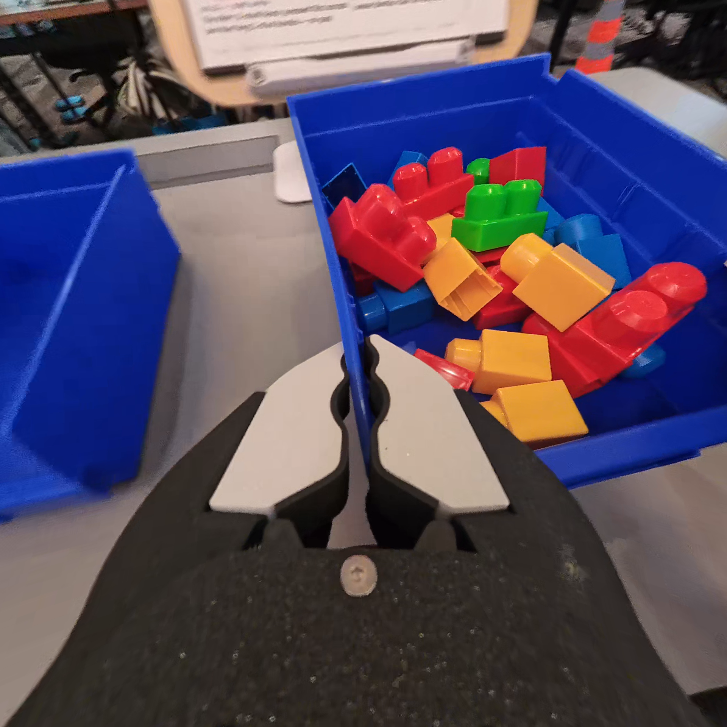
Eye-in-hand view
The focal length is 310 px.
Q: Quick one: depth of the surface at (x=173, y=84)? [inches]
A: 61.3
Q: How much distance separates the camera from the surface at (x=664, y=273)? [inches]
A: 6.2
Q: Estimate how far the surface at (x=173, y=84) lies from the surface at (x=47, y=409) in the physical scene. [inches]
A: 85.5
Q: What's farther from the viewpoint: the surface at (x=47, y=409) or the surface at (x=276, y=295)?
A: surface at (x=276, y=295)
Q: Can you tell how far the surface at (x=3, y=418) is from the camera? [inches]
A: 9.9
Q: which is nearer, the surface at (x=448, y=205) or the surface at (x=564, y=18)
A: surface at (x=448, y=205)
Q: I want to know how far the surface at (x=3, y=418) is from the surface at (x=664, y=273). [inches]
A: 18.5
